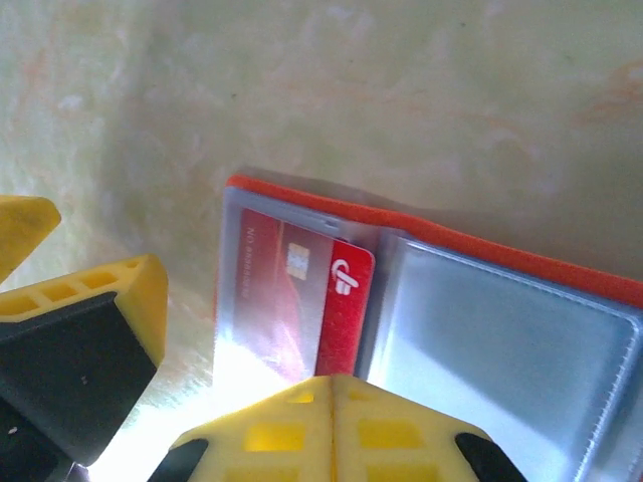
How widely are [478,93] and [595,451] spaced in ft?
0.299

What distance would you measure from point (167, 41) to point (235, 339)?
129mm

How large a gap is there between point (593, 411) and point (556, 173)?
0.057 meters

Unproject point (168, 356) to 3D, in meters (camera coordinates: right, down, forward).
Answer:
(-0.082, 0.061, 0.205)

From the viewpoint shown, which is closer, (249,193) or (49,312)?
(49,312)

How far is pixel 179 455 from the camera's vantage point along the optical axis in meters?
0.060

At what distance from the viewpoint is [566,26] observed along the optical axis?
0.282ft

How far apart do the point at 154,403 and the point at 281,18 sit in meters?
0.209

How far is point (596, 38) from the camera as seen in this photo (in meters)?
0.083

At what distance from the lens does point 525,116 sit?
93mm

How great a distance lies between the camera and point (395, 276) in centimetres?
11.6

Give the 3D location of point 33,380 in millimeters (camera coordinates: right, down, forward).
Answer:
(-77, 37, 102)

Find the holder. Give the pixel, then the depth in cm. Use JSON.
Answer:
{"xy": [499, 250], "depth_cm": 10.1}

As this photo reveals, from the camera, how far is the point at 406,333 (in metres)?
0.117

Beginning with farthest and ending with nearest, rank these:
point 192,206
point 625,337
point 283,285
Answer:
point 192,206 > point 283,285 > point 625,337

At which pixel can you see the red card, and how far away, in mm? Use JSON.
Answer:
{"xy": [301, 286], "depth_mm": 136}

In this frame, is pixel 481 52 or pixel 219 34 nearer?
pixel 481 52

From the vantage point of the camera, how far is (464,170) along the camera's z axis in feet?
0.340

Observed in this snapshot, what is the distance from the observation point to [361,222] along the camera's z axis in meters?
0.123
